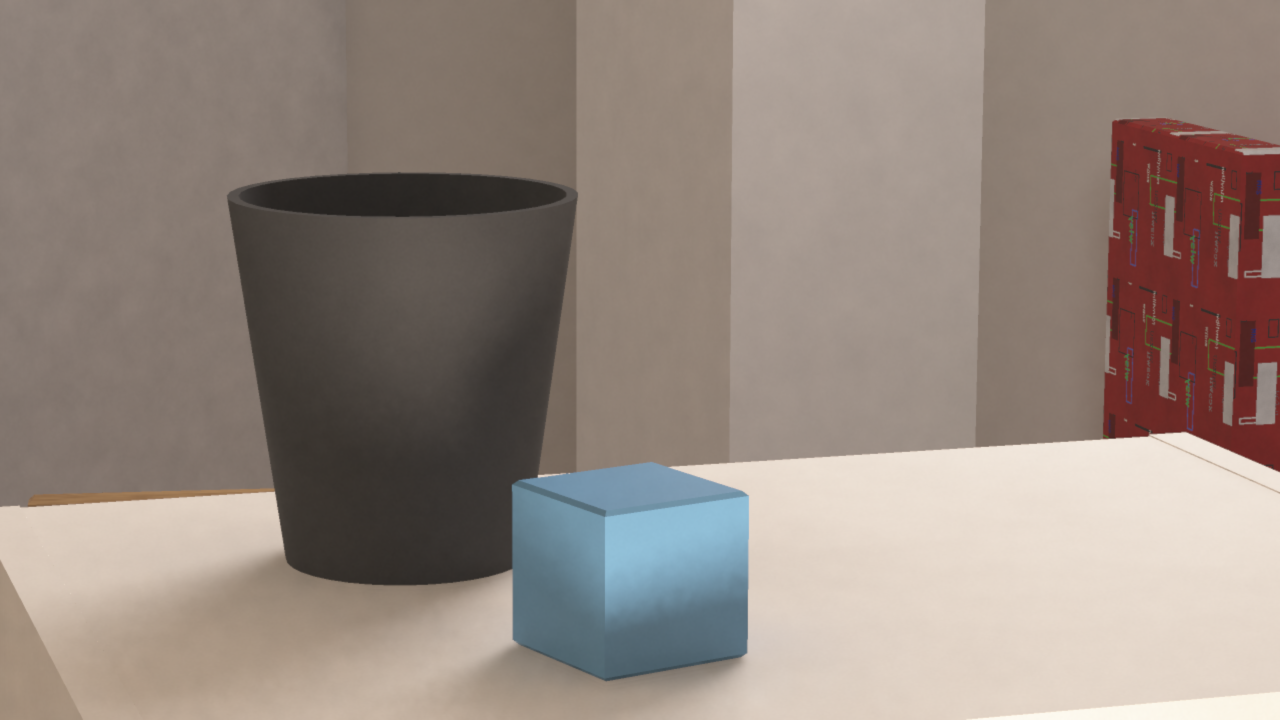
depth from camera for point (x=394, y=120)
In centimetres, please.
494.4
From where the camera is, is the cube at pixel (x=630, y=569) the more distant one compared to point (x=815, y=335)? Reply YES or NO.
NO
Let me know the depth of the cup at pixel (x=402, y=362). In centimetres, please.
83.8
Compute the depth difference, point (x=1098, y=254) minus point (x=986, y=660). In centimetres, please.
345.9
Does point (x=1094, y=424) appear closer to the camera than point (x=483, y=491) in this picture? Reply YES or NO.
NO
Quick sanity check: point (x=395, y=499) more than 100cm out from the camera? Reply YES or NO.
NO
